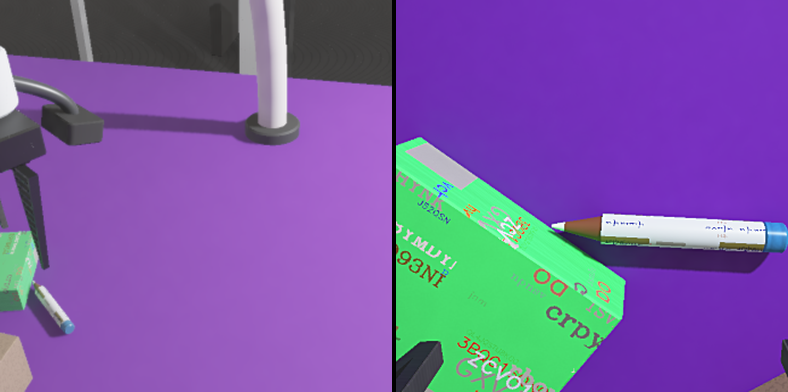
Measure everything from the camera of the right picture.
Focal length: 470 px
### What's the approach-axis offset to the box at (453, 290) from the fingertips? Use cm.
4.8 centimeters.

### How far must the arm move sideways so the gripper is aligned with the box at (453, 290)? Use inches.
2.4 inches left.

